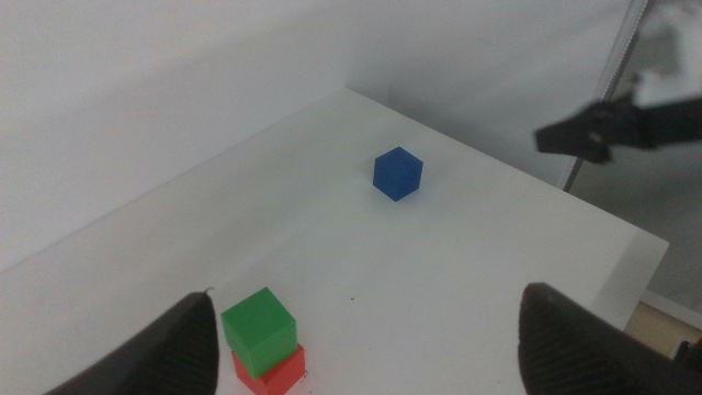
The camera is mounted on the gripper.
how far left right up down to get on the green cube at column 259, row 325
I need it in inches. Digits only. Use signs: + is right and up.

-3, -8

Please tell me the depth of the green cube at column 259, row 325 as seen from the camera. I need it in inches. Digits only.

18

